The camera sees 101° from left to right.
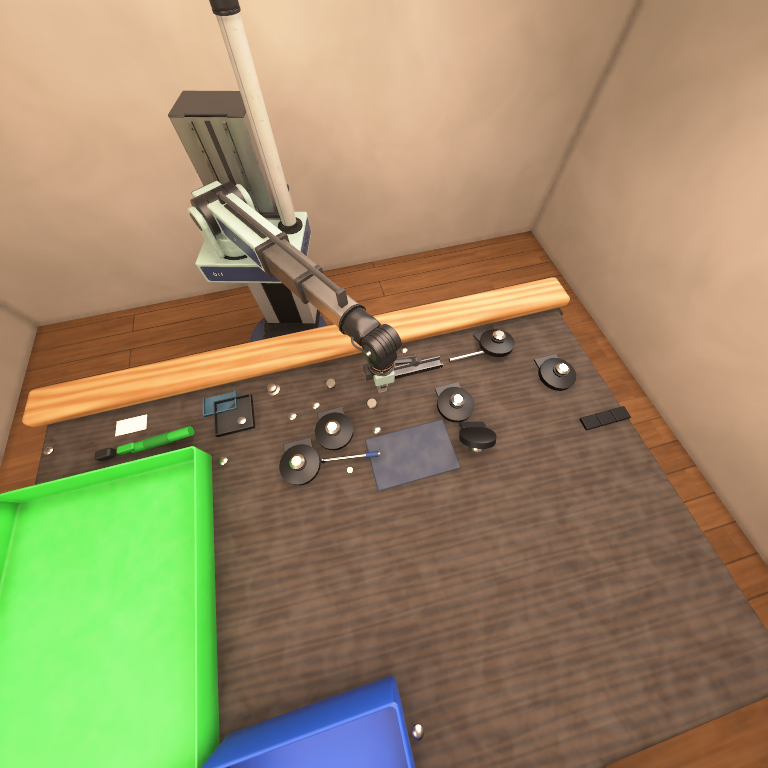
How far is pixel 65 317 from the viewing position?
2049 mm

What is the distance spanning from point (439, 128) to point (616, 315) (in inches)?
57.88

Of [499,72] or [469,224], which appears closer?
[499,72]

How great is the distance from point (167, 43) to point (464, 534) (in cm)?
195.8

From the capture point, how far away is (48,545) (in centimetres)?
79.4

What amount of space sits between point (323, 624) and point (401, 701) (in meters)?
0.22

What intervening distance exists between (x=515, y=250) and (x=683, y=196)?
3.345 ft

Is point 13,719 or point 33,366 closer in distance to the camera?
point 13,719

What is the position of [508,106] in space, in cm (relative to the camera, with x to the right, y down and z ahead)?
(65.1, -145.2, 165.3)

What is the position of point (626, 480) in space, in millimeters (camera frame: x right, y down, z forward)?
(668, 266, 871)

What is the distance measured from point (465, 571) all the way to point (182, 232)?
6.954ft

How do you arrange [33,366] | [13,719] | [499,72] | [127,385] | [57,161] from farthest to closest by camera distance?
[33,366] > [499,72] > [57,161] > [127,385] > [13,719]

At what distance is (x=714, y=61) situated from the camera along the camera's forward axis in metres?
1.23

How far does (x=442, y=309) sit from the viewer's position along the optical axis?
1.08 meters

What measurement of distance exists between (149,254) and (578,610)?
2.48 metres

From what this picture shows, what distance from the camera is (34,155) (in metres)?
1.33

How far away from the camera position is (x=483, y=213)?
2205mm

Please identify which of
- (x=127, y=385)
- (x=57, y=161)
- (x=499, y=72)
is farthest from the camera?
(x=499, y=72)

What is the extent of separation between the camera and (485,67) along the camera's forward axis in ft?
4.86

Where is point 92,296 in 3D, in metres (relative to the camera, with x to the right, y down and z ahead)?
(-1.818, -0.546, 1.970)

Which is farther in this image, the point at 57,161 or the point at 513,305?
the point at 57,161

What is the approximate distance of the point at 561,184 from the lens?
2.08m

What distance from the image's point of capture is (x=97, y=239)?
1689 mm
